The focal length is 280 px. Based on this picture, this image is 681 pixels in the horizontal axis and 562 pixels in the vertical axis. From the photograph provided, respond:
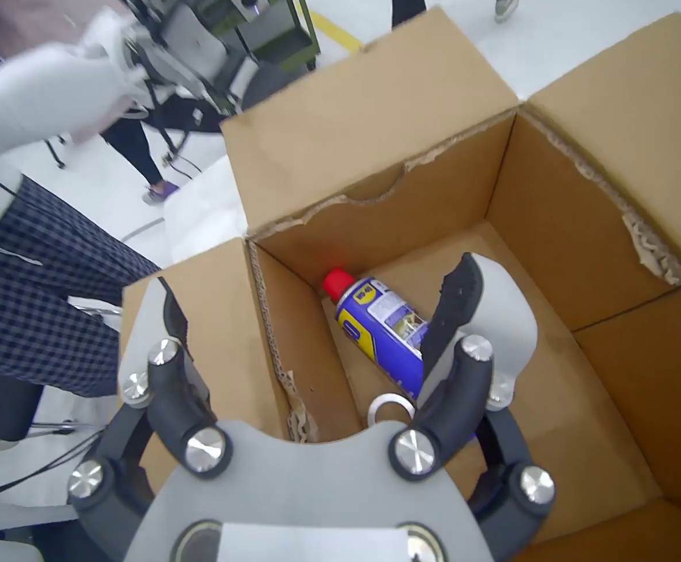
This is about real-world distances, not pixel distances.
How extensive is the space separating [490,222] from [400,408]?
223 mm

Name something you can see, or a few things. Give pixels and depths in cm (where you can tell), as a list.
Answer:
- blue spray can (378, 328): 26.0 cm
- small white ring (391, 407)

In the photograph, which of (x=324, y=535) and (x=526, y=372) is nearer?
(x=324, y=535)

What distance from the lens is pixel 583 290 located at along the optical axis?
218 mm

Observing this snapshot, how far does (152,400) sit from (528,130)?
25.5cm

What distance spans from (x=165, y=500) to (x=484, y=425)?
0.081 m

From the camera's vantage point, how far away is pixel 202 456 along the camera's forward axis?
0.177 ft

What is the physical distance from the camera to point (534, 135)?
185 millimetres

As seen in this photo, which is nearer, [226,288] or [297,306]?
[226,288]

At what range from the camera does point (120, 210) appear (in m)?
1.571

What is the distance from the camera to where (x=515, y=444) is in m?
0.075

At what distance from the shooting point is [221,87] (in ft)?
0.801

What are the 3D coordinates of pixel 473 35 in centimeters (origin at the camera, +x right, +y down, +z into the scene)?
(70.3, -128.0, 133.7)

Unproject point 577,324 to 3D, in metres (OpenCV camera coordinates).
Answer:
(0.205, 0.038, 0.246)

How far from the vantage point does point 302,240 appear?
0.244 meters

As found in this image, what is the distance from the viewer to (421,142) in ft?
0.664

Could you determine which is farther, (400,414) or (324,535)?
(400,414)

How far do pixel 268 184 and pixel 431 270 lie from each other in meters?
0.204
